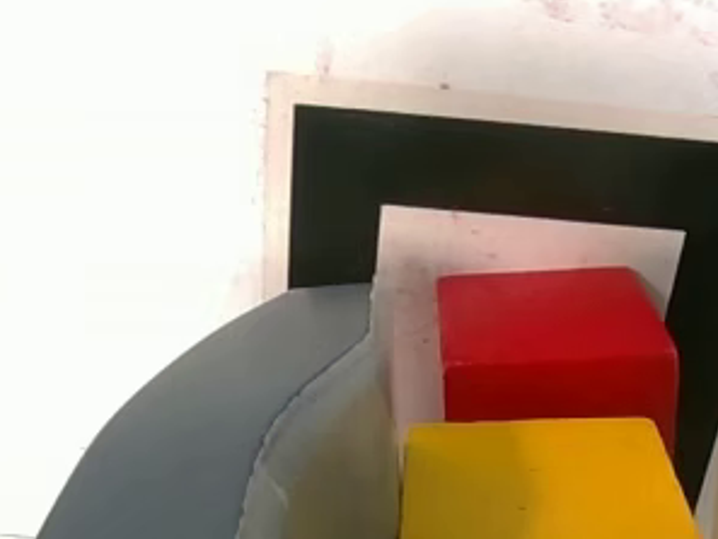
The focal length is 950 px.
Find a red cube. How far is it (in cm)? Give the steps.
Position in the image: (542, 344)
Edges: (443, 360), (675, 360)
Span in pixels = 675 - 443 = 232 px
Real span ≈ 3.9 cm
Depth = focal length * real span / span in pixels = 950 * 3.9 / 232 = 16.0 cm
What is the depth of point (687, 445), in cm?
21.2
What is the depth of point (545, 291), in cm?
18.3
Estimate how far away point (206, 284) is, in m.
0.20
